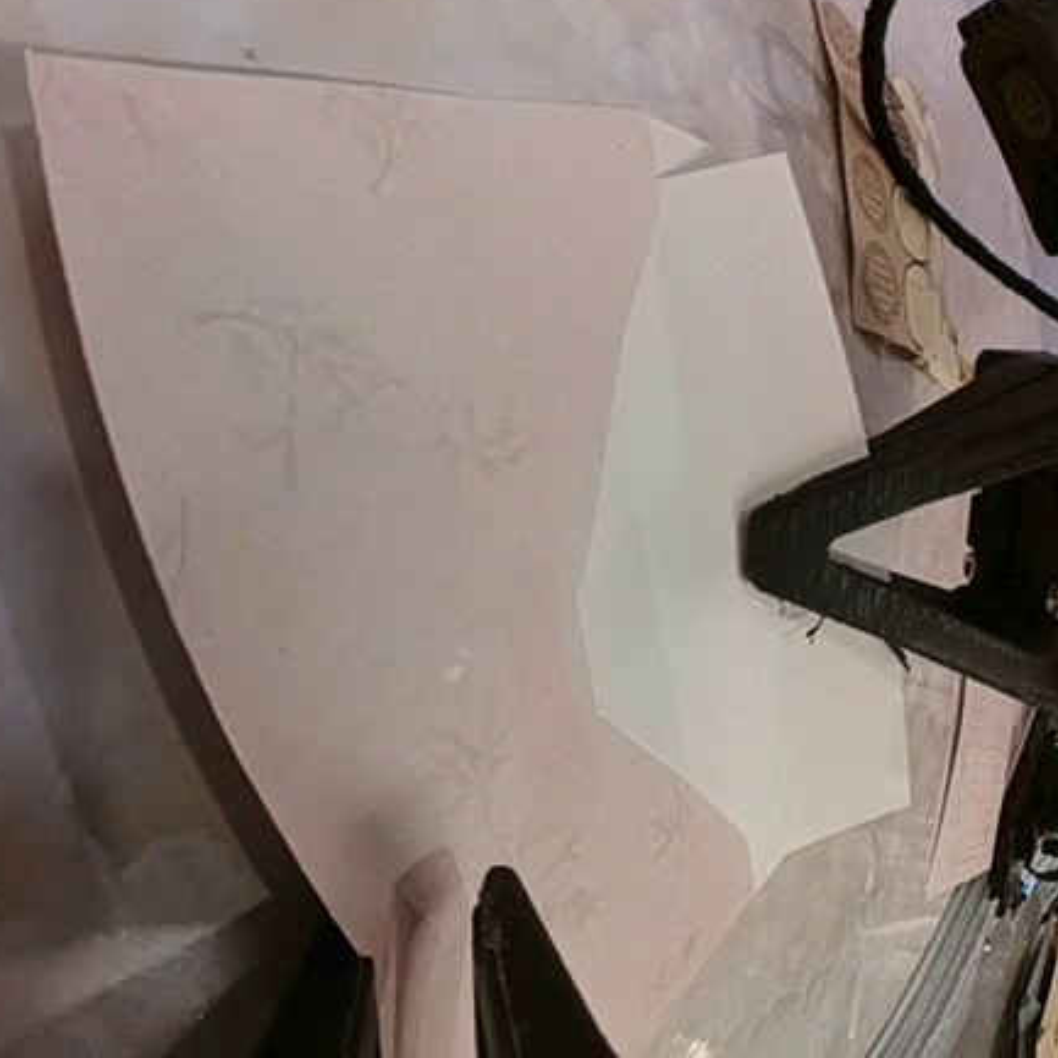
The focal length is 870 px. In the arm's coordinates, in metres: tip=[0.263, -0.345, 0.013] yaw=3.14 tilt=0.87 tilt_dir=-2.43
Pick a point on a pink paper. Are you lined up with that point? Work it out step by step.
Pink paper: pixel (353, 294)
Where the gripper would land if lowered straight down: (404, 890)
Gap right in the image ~ -0.006 m
Gap up in the image ~ 0.071 m
Image right, in the arm's axes = (cos(yaw), sin(yaw)) = (cos(3.14), sin(3.14)) = (-1.000, 0.002)
Image up, in the arm's axes = (-sin(yaw), cos(yaw)) = (-0.002, -1.000)
Move = gap right * image right + gap up * image up = -0.006 * (-1.000, 0.002) + 0.071 * (-0.002, -1.000) = (0.006, -0.071) m
Target = tip + move = (0.263, -0.345) + (0.006, -0.071) = (0.269, -0.416) m
Length of the move = sqrt(0.006**2 + (-0.071)**2) = 0.071 m
Lined up (within 0.02 m)? 0.071 >= 0.02, so no
